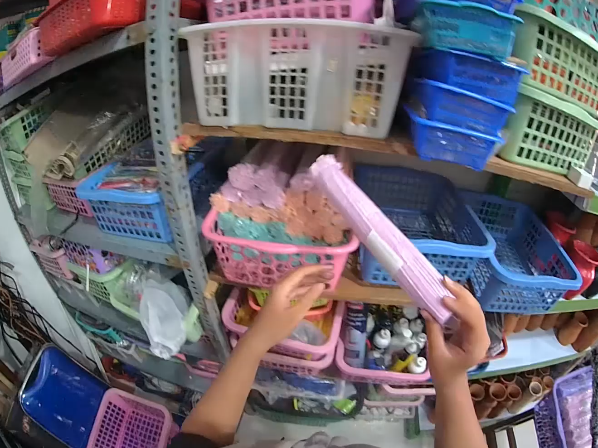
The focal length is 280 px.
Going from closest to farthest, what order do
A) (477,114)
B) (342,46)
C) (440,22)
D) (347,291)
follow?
(440,22) < (477,114) < (342,46) < (347,291)

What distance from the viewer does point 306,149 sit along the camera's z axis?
2.250ft

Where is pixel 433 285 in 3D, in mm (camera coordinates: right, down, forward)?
(142, 66, 267)

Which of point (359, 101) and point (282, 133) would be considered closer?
point (359, 101)

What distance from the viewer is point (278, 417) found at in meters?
1.053

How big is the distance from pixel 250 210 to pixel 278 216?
6.2cm

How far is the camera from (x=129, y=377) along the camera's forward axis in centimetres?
119.2

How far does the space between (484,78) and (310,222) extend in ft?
1.426

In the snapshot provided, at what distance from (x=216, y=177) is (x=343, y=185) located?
473 mm

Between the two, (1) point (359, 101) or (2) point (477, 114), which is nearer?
(2) point (477, 114)

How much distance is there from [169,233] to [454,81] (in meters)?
0.585

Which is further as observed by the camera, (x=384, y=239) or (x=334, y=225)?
(x=334, y=225)

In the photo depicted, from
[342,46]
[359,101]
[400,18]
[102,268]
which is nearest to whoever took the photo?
[342,46]

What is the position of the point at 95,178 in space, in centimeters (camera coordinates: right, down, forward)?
(-54.6, -11.9, 59.0)

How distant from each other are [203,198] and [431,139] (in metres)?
0.571

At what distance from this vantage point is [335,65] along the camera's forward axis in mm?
333

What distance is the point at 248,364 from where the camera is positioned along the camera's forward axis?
13.77 inches

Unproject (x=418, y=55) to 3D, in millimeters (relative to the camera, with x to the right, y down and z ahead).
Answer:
(168, -243, 318)

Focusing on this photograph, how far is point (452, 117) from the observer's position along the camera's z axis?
0.974ft

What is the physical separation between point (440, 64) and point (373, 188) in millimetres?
610

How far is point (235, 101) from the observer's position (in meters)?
0.382

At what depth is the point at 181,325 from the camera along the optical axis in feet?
1.990

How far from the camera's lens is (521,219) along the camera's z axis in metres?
0.712
